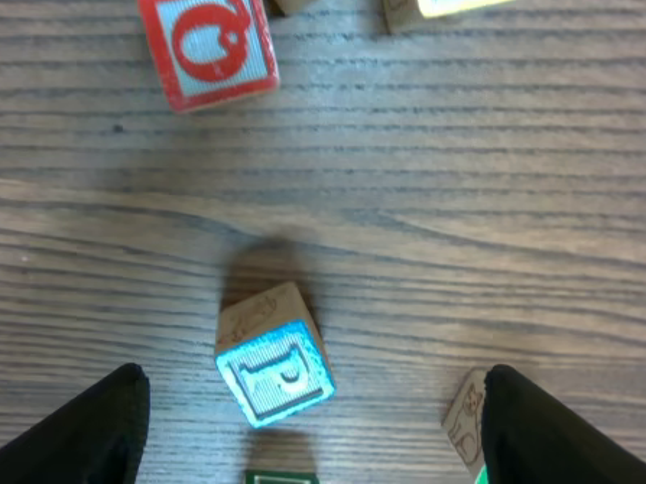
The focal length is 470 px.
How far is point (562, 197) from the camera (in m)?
0.171
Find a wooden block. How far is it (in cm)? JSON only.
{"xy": [207, 26], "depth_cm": 11.6}
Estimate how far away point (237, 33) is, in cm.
11.7
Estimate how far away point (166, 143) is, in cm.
15.0
